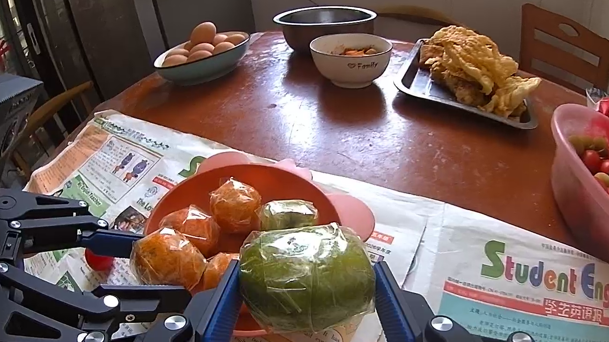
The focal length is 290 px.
Looking at the white bowl at (348,72) and the egg bowl at (203,70), what sits nearer the lens is the white bowl.
The true width of the larger green fruit at (310,277) is 5.0 centimetres.
